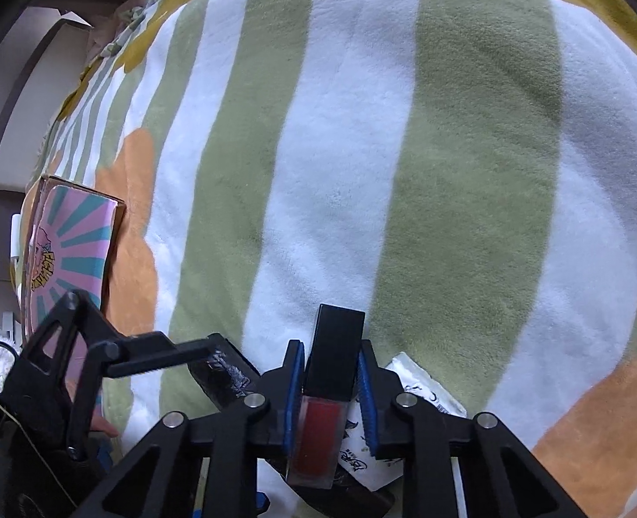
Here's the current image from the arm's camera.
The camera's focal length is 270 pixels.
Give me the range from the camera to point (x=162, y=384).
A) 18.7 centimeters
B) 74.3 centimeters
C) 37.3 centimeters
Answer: A)
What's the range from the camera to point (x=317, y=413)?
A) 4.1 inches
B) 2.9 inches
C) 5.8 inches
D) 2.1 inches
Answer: A)
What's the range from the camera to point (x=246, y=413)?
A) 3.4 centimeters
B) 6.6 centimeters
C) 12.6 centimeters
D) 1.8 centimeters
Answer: B)
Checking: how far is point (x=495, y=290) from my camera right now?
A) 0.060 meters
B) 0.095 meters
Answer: B)
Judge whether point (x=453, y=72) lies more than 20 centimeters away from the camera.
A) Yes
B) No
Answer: B)
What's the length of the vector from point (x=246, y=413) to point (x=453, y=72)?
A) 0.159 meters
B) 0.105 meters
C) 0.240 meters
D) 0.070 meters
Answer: A)
